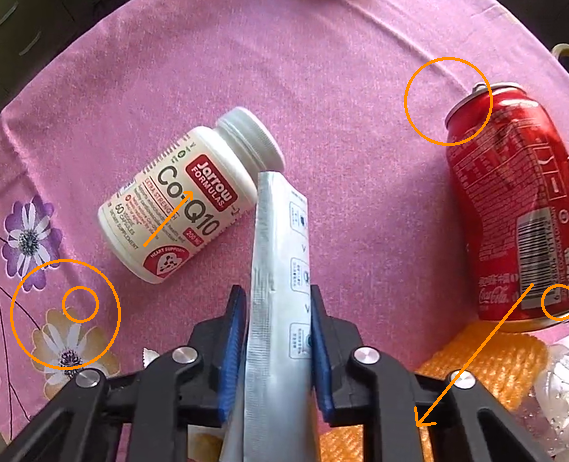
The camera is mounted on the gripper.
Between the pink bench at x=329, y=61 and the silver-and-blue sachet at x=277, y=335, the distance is 6.6 inches.
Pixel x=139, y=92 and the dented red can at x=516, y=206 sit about 8.7 inches from each other.
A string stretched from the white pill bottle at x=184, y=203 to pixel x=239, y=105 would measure 3.3 inches.
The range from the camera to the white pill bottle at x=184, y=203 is 4.7 inches.
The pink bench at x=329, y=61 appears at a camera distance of 7.1 inches.
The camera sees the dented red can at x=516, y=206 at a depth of 4.2 inches.
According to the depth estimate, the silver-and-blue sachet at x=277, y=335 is 3.6 inches from the camera.
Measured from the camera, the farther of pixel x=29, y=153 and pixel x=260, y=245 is pixel x=29, y=153.
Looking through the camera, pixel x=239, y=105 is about 6.9 inches away.
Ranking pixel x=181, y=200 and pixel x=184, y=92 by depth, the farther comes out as pixel x=184, y=92.
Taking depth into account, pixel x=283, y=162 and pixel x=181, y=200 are 1.9 inches apart.
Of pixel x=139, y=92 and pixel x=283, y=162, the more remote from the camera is pixel x=139, y=92.
